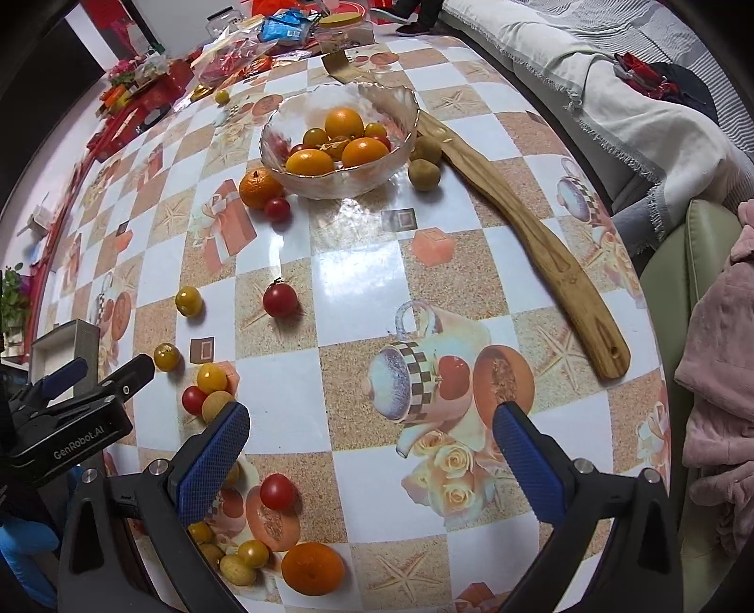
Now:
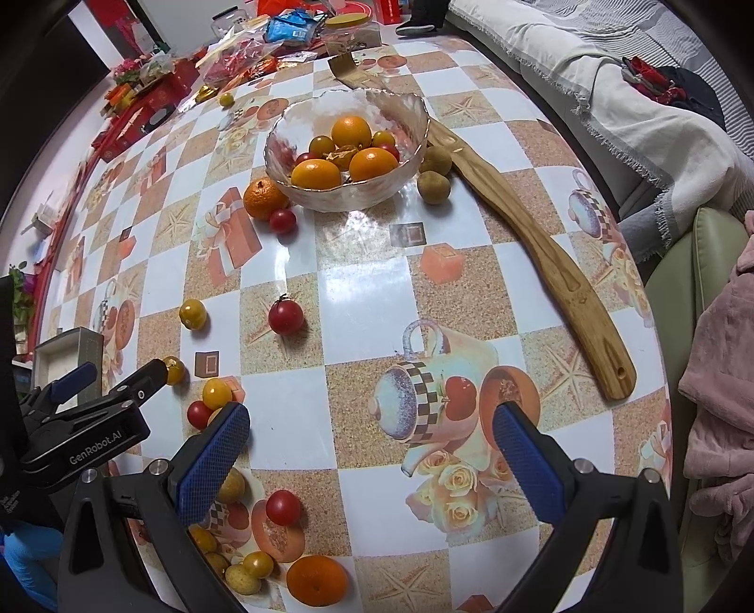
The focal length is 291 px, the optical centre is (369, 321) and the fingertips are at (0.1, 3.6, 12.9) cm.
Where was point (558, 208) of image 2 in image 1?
[546, 194]
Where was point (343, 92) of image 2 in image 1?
[336, 87]
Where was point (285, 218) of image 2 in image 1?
[279, 206]
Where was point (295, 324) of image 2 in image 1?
[288, 307]
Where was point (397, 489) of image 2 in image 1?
[393, 471]
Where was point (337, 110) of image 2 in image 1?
[330, 103]
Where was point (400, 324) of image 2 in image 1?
[393, 305]
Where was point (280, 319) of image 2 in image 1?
[274, 302]
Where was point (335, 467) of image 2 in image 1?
[330, 449]
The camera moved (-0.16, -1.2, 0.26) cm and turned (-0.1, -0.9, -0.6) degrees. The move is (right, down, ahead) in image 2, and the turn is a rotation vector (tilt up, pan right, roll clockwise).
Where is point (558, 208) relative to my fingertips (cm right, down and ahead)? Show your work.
Match in image 1: (546, 194)
Lens distortion: too large to triangulate
Depth by eye ~ 18.0 cm
Right of the camera ~ 14.8 cm
Down from the camera ~ -8.9 cm
From the fingertips = (right, down, depth) - fingertips = (14.8, -8.9, 18.0) - (0.1, 3.6, 12.9) = (14.7, -12.5, 5.1) cm
Between the fingers? no
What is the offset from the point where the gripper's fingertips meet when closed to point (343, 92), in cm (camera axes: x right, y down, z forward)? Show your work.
Match in image 1: (336, 87)
Lens distortion: too large to triangulate
Depth by eye ~ 19.1 cm
Right of the camera ~ -2.2 cm
Down from the camera ~ -19.6 cm
From the fingertips = (right, down, depth) - fingertips = (-2.2, -19.6, 19.1) - (0.1, 3.6, 12.9) = (-2.3, -23.2, 6.2) cm
Between the fingers? no
